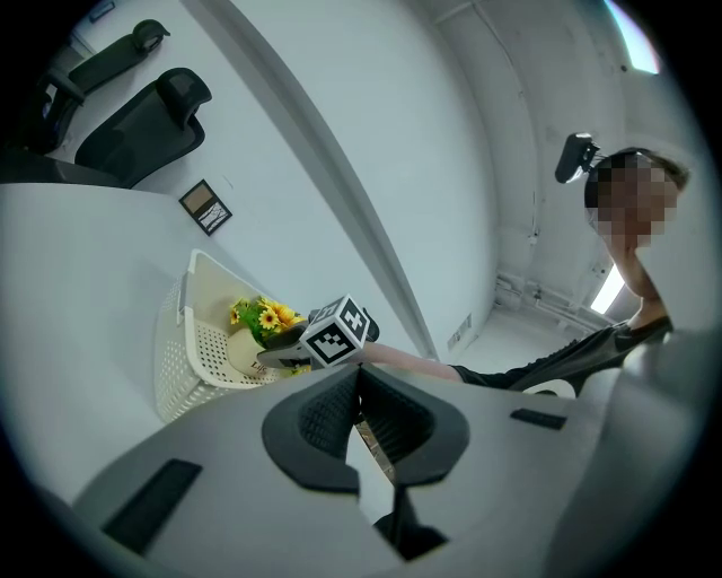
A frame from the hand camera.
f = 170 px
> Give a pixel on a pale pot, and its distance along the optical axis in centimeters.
(243, 353), 26.9 centimeters
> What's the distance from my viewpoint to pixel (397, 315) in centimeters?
about 139.1 centimeters
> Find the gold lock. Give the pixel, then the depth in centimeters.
gold lock not visible
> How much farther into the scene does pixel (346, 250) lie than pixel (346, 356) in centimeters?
about 74.2 centimeters
